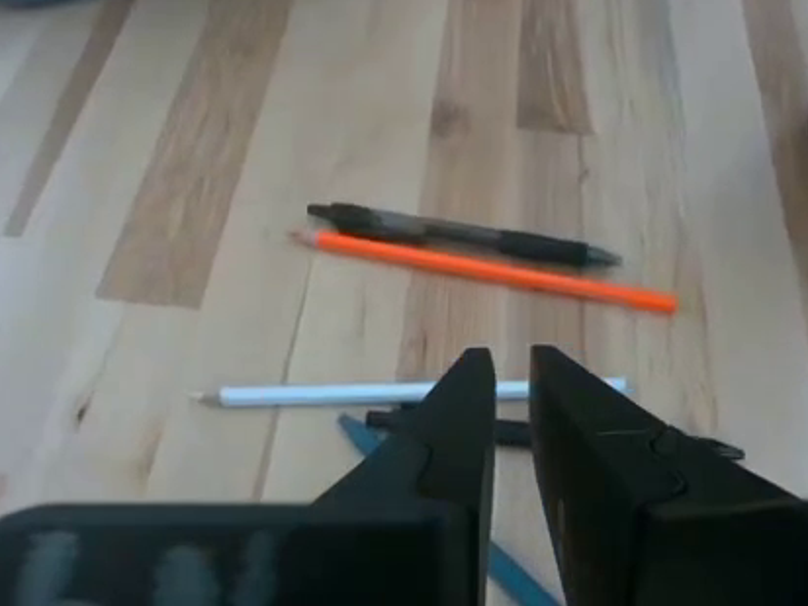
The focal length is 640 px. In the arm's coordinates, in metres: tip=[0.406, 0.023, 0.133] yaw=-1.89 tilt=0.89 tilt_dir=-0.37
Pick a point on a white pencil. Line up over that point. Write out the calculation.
White pencil: pixel (333, 395)
Spot straight below the gripper: (456, 506)
Gap right in the picture ≈ -0.049 m
Gap up in the picture ≈ 0.041 m
Picture right, in the arm's axes = (cos(yaw), sin(yaw)) = (cos(-1.89), sin(-1.89)) = (-0.314, -0.949)
Picture up, in the arm's axes = (-sin(yaw), cos(yaw)) = (0.949, -0.314)
Move = gap right · picture right + gap up · picture up = -0.049 · (-0.314, -0.949) + 0.041 · (0.949, -0.314) = (0.054, 0.034) m
Target = tip + move = (0.406, 0.023) + (0.054, 0.034) = (0.460, 0.057) m
Length of the move = √(0.054² + 0.034²) = 0.064 m
Lined up before the move (within 0.02 m)? 0.064 ≥ 0.02, so no
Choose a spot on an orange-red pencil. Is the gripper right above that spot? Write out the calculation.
Orange-red pencil: pixel (497, 270)
Spot straight below the gripper: (456, 506)
Gap right in the picture ≈ 0.018 m
Gap up in the picture ≈ 0.099 m
Picture right, in the arm's axes = (cos(yaw), sin(yaw)) = (cos(-1.89), sin(-1.89)) = (-0.314, -0.949)
Picture up, in the arm's axes = (-sin(yaw), cos(yaw)) = (0.949, -0.314)
Move = gap right · picture right + gap up · picture up = 0.018 · (-0.314, -0.949) + 0.099 · (0.949, -0.314) = (0.088, -0.048) m
Target = tip + move = (0.406, 0.023) + (0.088, -0.048) = (0.494, -0.025) m
Length of the move = √(0.088² + (-0.048)²) = 0.100 m
Lined up (within 0.02 m)? 0.100 ≥ 0.02, so no
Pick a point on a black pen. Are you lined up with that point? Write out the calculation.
Black pen: pixel (458, 237)
Spot straight below the gripper: (456, 506)
Gap right in the picture ≈ 0.001 m
Gap up in the picture ≈ 0.116 m
Picture right, in the arm's axes = (cos(yaw), sin(yaw)) = (cos(-1.89), sin(-1.89)) = (-0.314, -0.949)
Picture up, in the arm's axes = (-sin(yaw), cos(yaw)) = (0.949, -0.314)
Move = gap right · picture right + gap up · picture up = 0.001 · (-0.314, -0.949) + 0.116 · (0.949, -0.314) = (0.110, -0.037) m
Target = tip + move = (0.406, 0.023) + (0.110, -0.037) = (0.516, -0.014) m
Length of the move = √(0.110² + (-0.037)²) = 0.116 m
Lined up (within 0.02 m)? 0.116 ≥ 0.02, so no
